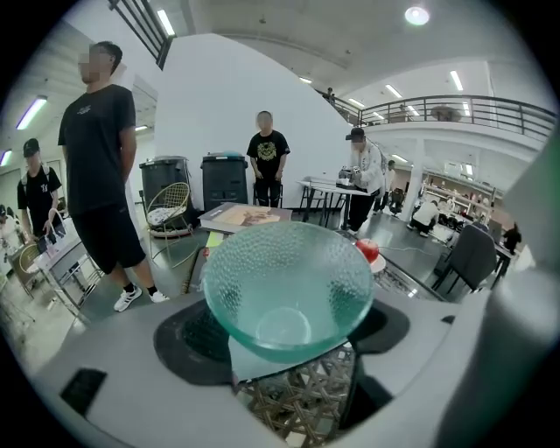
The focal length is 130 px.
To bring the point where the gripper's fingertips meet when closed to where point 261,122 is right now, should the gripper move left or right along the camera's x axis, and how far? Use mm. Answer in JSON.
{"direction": "left", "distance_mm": 251}

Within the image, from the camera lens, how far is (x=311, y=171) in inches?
99.77

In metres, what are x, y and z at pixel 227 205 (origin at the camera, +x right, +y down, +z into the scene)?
(-0.185, -0.065, 0.425)

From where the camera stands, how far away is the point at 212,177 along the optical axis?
1443 mm

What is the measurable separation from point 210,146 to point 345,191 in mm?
2069

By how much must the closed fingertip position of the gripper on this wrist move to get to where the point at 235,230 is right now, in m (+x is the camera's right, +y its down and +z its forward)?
(-0.120, -0.038, 0.201)

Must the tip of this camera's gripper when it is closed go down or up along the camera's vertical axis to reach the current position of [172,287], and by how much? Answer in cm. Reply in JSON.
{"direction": "down", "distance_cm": 47.2}

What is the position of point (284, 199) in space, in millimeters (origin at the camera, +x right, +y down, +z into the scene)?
(54, -491, 2536)

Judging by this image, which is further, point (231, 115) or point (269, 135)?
point (231, 115)

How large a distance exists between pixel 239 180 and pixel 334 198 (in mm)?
2116

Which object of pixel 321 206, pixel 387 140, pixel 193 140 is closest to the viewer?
pixel 193 140

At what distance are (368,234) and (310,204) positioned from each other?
1404mm

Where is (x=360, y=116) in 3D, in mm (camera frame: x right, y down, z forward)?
(2906, -3971, 3644)

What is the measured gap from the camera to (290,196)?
2.556 meters

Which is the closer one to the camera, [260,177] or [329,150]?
[260,177]

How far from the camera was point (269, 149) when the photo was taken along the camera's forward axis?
152.4 cm

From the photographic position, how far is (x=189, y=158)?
5.640 ft

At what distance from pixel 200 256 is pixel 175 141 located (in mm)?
2336

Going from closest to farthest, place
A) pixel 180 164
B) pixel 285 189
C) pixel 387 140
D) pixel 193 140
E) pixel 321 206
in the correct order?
pixel 180 164, pixel 193 140, pixel 285 189, pixel 321 206, pixel 387 140

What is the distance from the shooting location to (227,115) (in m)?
1.676

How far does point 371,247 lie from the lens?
0.336 meters

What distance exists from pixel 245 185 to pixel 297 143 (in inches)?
53.36

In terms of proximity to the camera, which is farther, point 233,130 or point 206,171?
point 233,130

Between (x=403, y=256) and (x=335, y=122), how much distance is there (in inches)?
115.22

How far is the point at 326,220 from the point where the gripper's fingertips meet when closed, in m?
2.095

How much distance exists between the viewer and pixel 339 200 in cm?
285.4

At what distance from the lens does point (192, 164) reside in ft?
5.777
